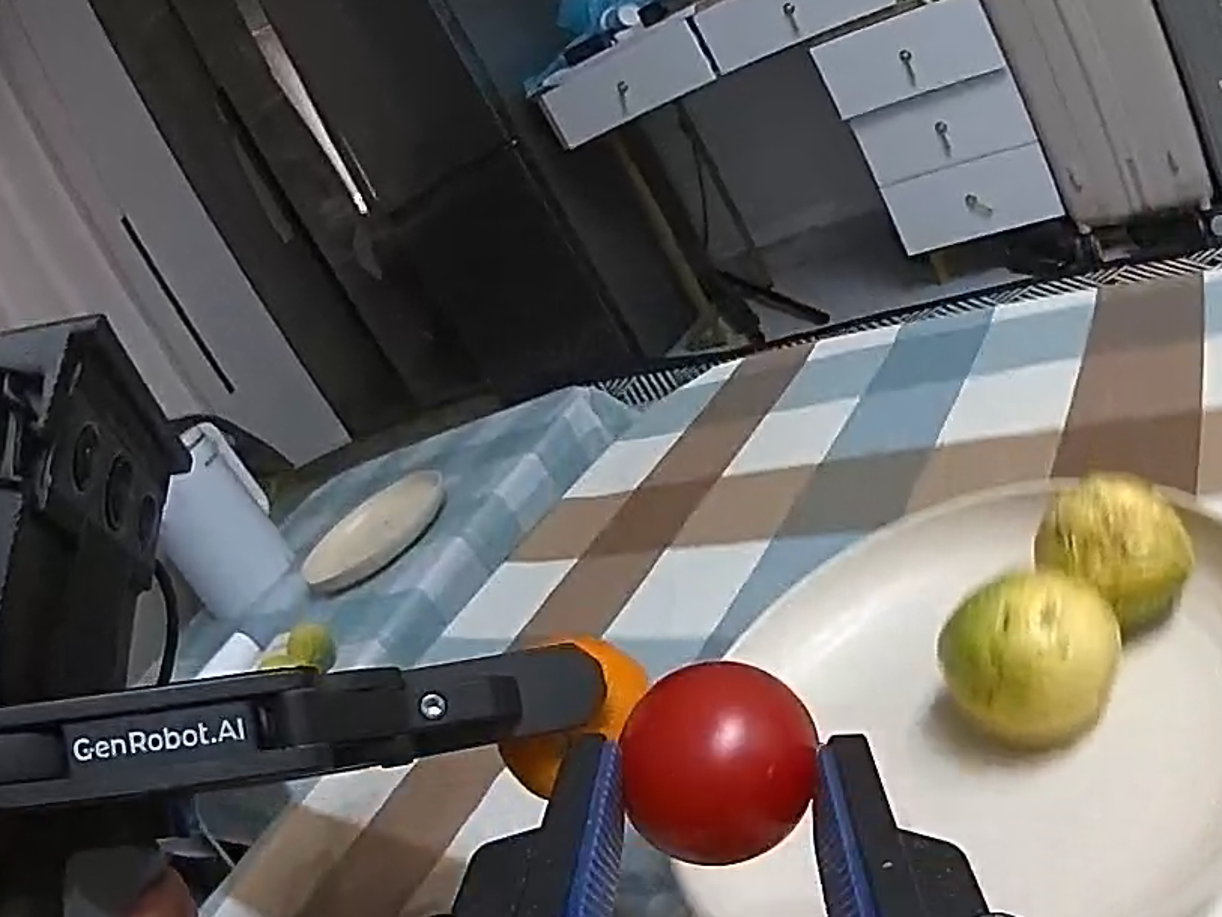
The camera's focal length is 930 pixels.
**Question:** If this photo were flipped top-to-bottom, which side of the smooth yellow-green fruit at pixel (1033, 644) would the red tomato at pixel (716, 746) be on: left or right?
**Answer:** Left

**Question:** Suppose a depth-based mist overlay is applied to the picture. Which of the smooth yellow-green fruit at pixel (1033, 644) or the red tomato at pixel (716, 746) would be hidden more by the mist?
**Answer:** The smooth yellow-green fruit

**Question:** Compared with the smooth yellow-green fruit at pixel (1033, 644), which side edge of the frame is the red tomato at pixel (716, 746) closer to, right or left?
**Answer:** Left

